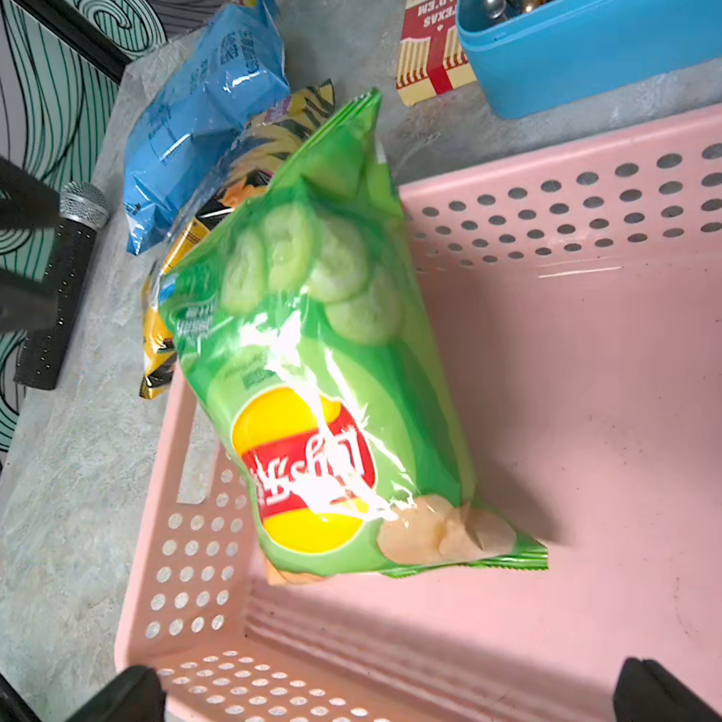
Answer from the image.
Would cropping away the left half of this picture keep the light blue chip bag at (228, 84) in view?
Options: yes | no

no

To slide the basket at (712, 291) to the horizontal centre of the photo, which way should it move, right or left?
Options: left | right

left

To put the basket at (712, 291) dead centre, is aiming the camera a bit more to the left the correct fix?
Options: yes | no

no

